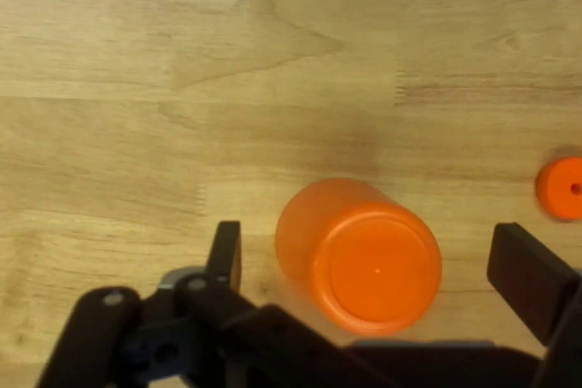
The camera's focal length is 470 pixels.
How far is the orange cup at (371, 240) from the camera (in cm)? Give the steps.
Physical size ≈ 5.4 cm
Edges: (315, 301), (403, 207)
Size in pixels = sqrt((403 - 315)^2 + (301 - 207)^2) = 129 px
Distance = focal length * physical size / size in pixels = 470 * 5.4 / 129 = 19.7 cm
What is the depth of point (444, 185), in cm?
28.0
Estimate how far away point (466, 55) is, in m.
0.28
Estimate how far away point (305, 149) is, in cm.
27.5
